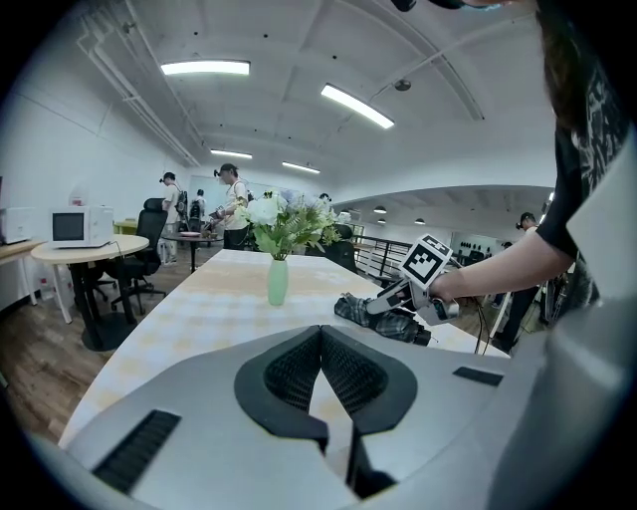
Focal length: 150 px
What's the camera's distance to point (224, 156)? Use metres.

4.91

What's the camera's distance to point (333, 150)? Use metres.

5.12

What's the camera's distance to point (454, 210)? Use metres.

4.05

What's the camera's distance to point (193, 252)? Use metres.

1.88

